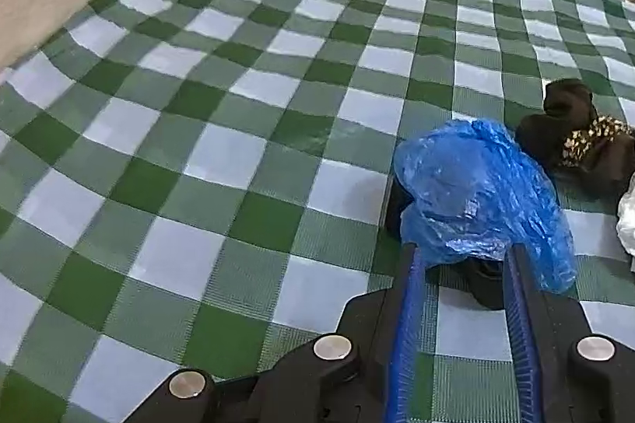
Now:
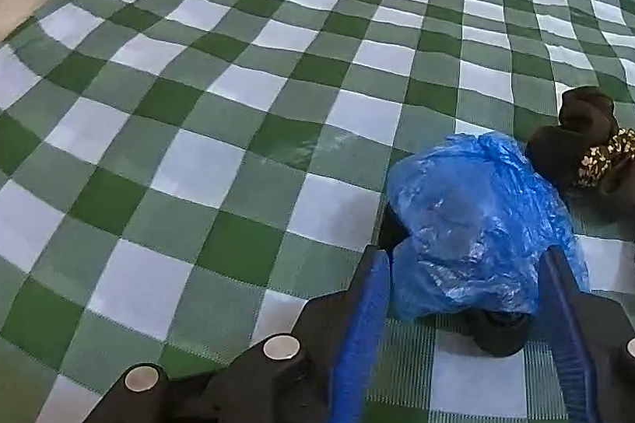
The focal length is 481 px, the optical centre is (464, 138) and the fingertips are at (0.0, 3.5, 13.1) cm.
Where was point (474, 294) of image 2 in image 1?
[470, 245]
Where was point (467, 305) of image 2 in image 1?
[464, 256]
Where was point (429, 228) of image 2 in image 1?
[430, 191]
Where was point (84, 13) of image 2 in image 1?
[110, 25]
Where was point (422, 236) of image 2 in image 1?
[425, 198]
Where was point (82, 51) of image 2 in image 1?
[111, 58]
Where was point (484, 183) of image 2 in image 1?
[476, 156]
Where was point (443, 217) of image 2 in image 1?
[442, 182]
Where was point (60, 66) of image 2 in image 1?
[91, 71]
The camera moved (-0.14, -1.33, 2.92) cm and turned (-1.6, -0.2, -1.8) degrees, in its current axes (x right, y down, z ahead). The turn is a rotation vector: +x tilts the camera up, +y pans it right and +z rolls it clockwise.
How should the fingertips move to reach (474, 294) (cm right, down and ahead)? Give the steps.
Same point in image 1: (470, 245)
Lens distortion: small
With the camera's turn undone = (470, 245) rotated by (1.6, 0.2, 1.8) degrees = (469, 231)
Shift in y = 231 - 294 = -63 px
Pixels from centre = 231 - 138 = 93 px
Depth = (focal length · move down - pixels from centre · move ahead) / shift = (481 · (-1.33) - 93 · 2.92) / (-63) = (-639.73 - 271.56) / (-63) = -911.29 / (-63) = 14.5 cm
Right of the camera ≈ 0.3 cm
Down from the camera ≈ 4.9 cm
Offset = (right, down, depth) - fingertips = (0.3, 4.9, 14.5) - (0.0, 3.5, 13.1) = (0.3, 1.4, 1.4) cm
Between the fingers? maybe
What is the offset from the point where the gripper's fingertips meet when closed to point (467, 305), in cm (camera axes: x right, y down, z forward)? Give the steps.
Same point in image 1: (464, 256)
Lens distortion: too large to triangulate
Depth by eye ≈ 13.8 cm
Right of the camera ≈ 0.1 cm
Down from the camera ≈ 5.0 cm
Offset = (right, down, depth) - fingertips = (0.1, 5.0, 13.8) - (0.0, 3.5, 13.1) = (0.1, 1.5, 0.7) cm
Between the fingers? maybe
